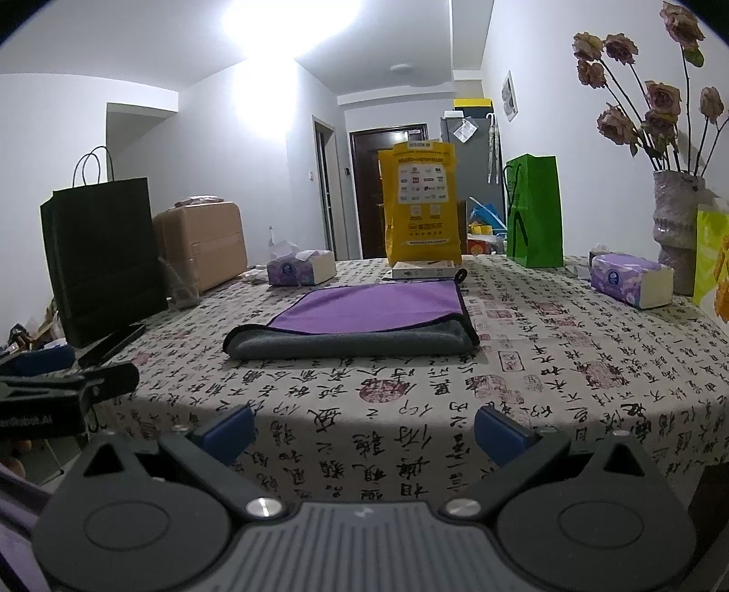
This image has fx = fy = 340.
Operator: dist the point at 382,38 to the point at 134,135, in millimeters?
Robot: Approximately 3089 millimeters.
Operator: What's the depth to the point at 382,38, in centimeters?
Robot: About 247.3 centimeters from the camera.
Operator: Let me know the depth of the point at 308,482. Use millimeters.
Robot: Estimated at 275 millimeters.
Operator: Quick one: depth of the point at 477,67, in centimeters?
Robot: The point at 477,67 sits about 281.6 centimeters away.
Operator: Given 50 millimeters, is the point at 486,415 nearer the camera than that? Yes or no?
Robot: No.
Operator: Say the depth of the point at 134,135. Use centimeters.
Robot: About 291.5 centimeters from the camera.
